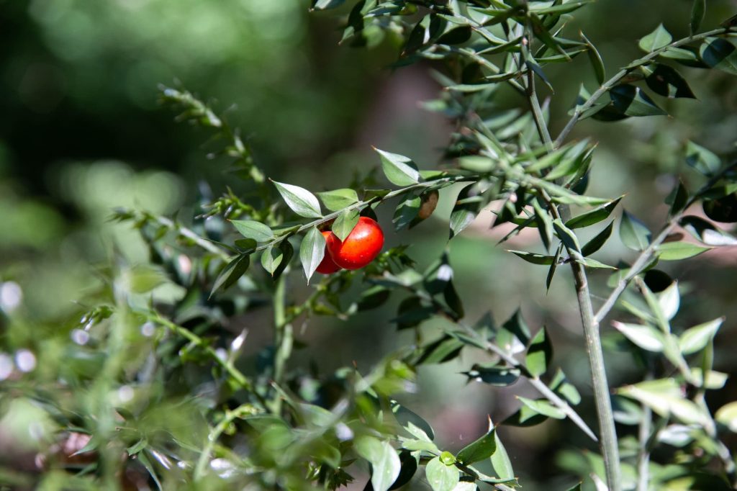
Guess the length of the green leaf at (667, 401). Answer in cm. Answer in a sentence. It measures roughly 2.0 cm.
What's the actual width across the green leaf at (667, 401)? Answer in cm. Tell me briefly. Approximately 0.8 cm.
How far is the green leaf at (667, 401) from me, looking through this camera? Answer in cm. Answer in a sentence. It's roughly 20.6 cm from the lens.
depth of the green stem at (596, 366)
Answer in cm. Tell me briefly. About 20.9 cm from the camera.
Of the two, the vertical stem at (280, 338) and the pointed leaf at (634, 101), which is closest to the camera? Tell me briefly. Closer: the pointed leaf
